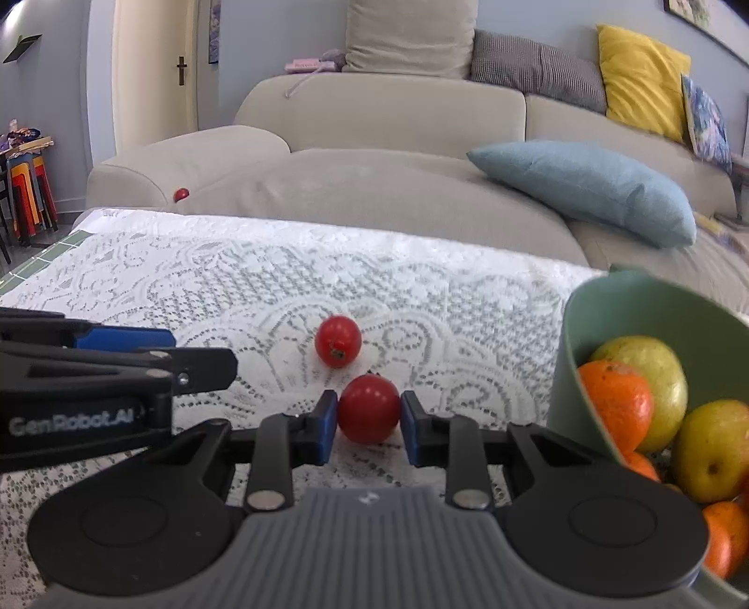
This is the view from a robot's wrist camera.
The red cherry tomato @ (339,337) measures 1.1 inches across.
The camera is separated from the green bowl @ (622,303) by 6.1 inches.
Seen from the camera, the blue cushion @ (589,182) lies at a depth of 18.7 inches.
